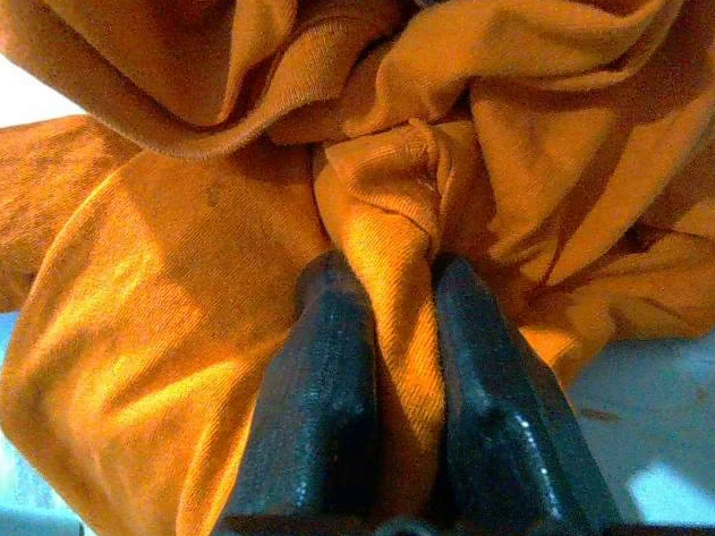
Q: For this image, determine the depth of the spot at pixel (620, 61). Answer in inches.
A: 2.9
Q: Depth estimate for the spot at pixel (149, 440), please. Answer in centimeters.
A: 8.8
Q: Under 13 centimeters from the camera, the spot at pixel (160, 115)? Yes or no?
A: yes
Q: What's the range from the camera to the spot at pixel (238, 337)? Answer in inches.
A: 3.7
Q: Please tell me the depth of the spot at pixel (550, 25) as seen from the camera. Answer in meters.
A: 0.066
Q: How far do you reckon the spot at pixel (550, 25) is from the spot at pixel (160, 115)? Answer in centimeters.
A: 6.6
